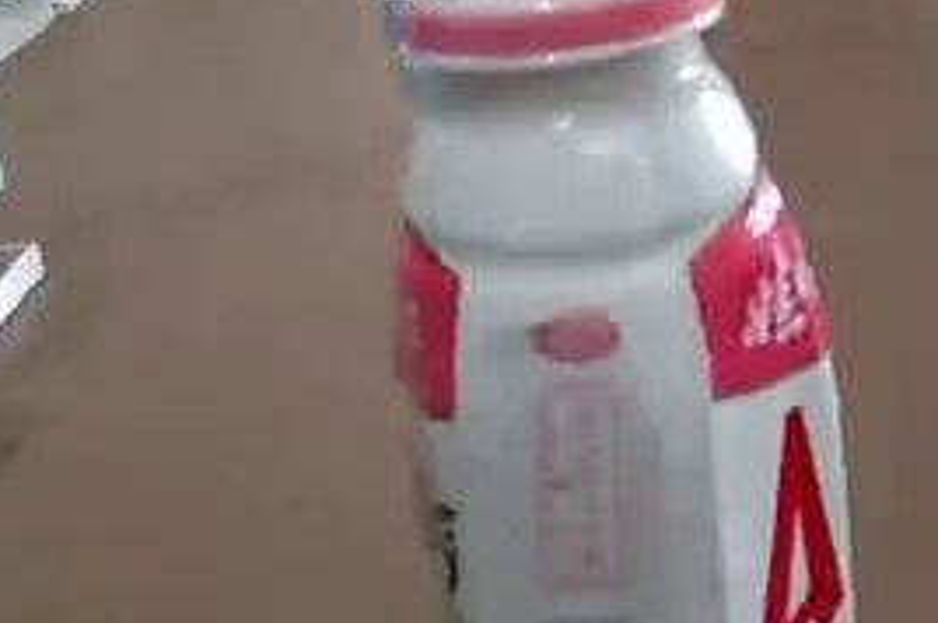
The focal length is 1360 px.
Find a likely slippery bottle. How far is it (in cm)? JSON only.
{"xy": [614, 327], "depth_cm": 16.1}
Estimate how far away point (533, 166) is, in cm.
15.9
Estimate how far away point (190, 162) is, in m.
0.743
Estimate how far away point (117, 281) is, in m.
0.595
